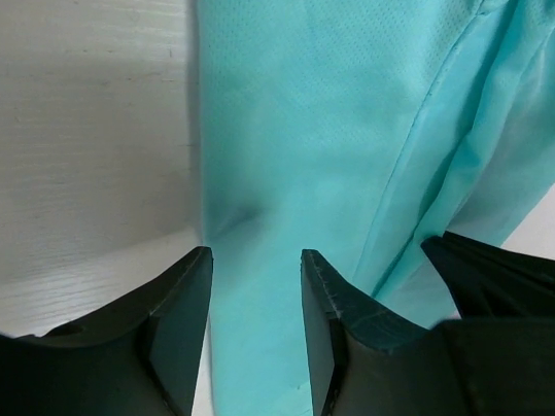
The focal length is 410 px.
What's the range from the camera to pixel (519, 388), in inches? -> approx. 1.2 in
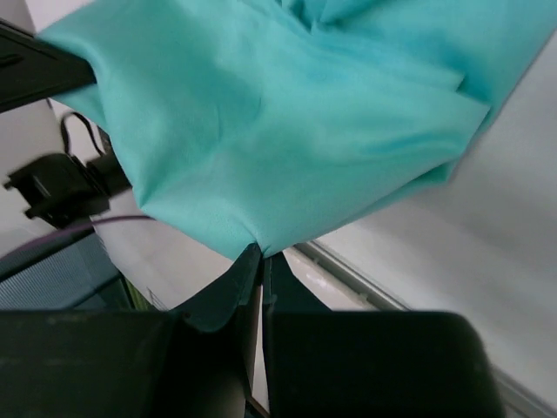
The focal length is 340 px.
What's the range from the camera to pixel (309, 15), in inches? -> approx. 8.5 in
